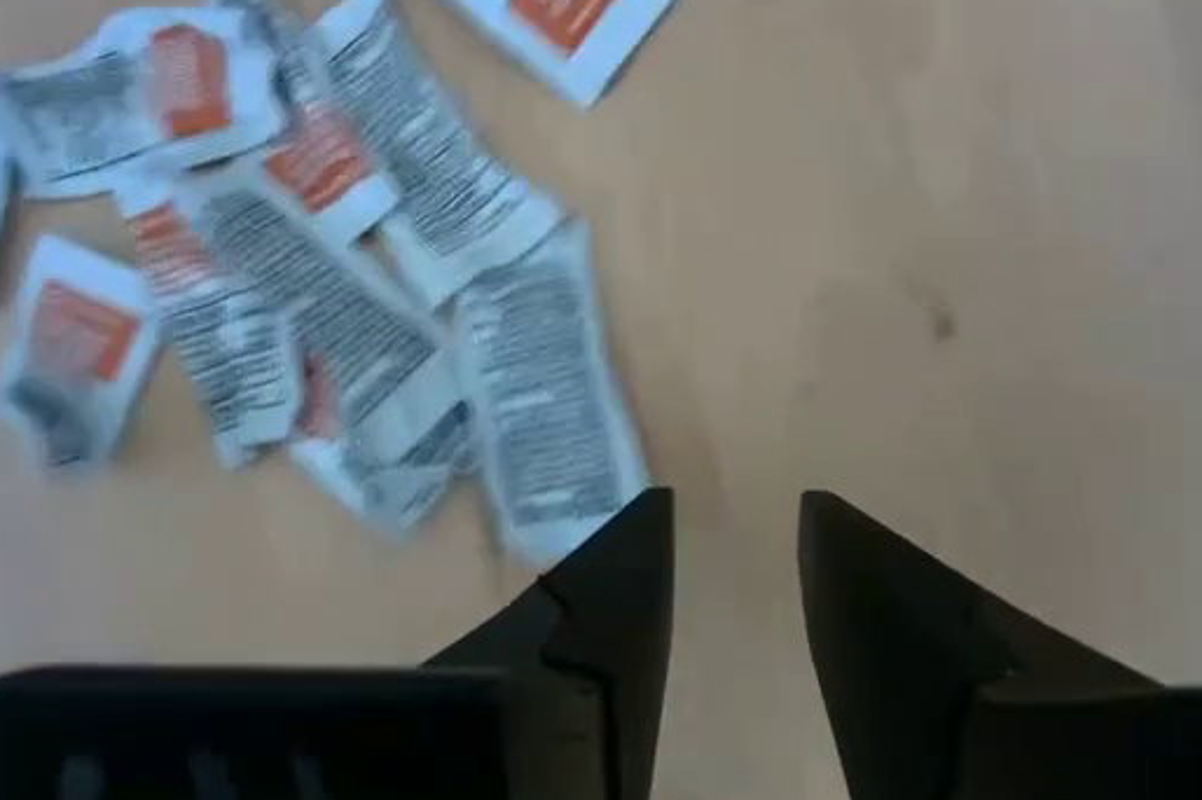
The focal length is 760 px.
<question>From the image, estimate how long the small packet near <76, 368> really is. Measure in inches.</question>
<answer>about 1.7 in</answer>
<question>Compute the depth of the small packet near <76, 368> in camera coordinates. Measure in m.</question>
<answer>about 0.151 m</answer>
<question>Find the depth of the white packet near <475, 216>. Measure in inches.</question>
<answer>about 5.5 in</answer>
